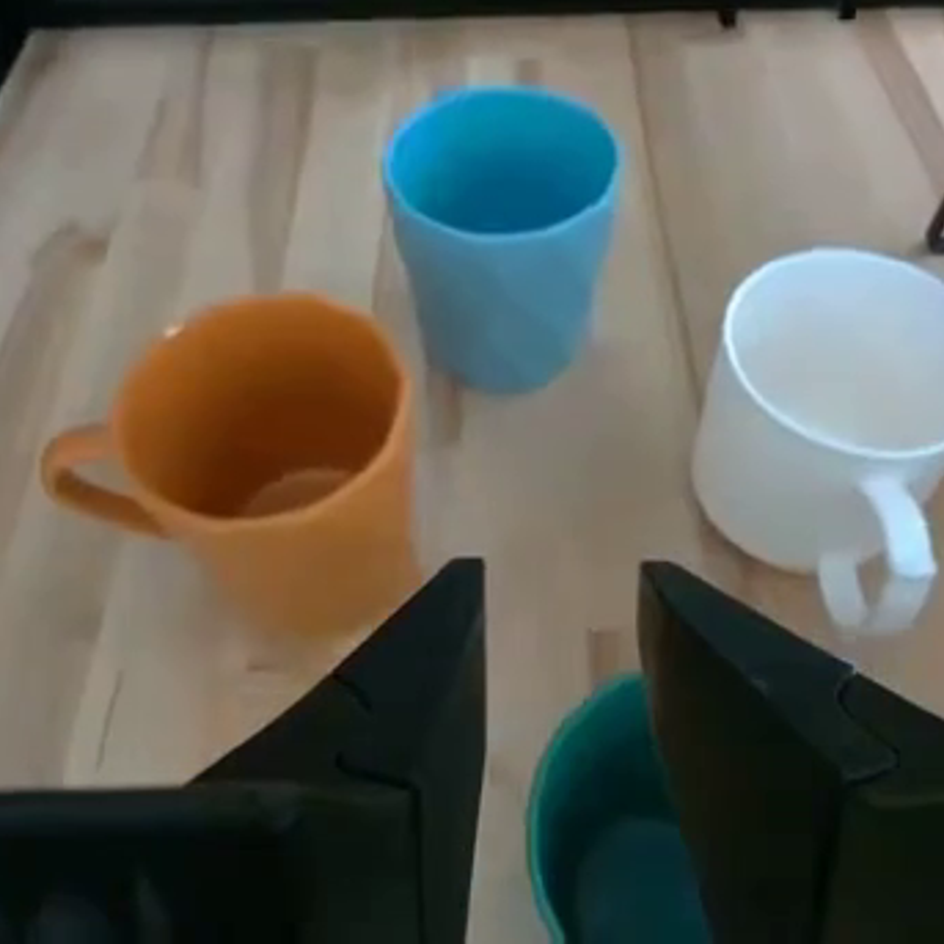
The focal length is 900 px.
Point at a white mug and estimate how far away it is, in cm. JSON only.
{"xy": [854, 383], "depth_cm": 32.0}
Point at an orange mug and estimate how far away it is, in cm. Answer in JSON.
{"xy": [257, 433], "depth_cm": 31.1}
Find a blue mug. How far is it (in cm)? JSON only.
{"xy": [499, 169], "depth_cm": 36.3}
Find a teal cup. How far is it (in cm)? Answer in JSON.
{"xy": [609, 865], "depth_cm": 27.2}
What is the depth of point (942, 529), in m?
0.342
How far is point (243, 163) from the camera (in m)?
0.470
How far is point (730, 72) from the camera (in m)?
0.512
